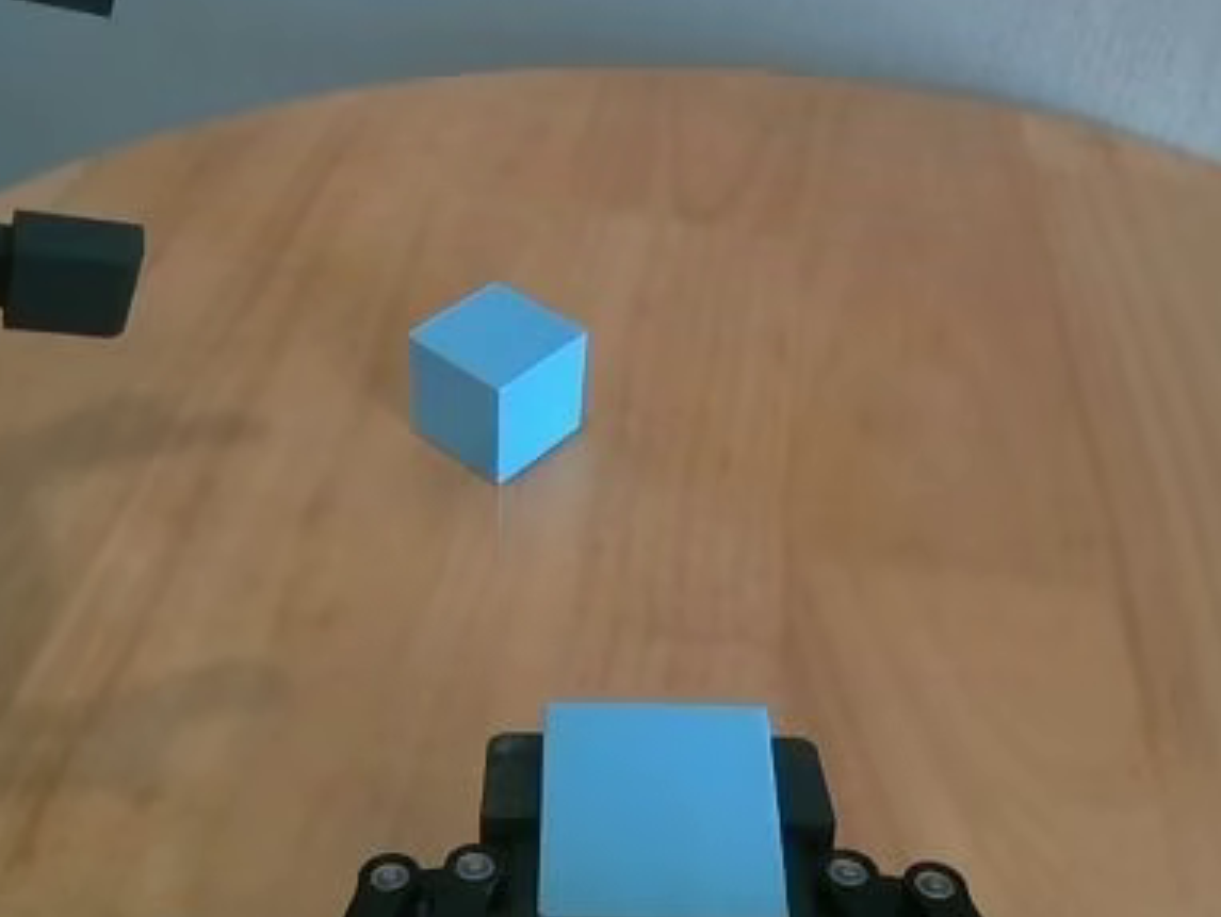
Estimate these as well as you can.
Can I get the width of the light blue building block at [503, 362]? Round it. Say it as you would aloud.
two inches
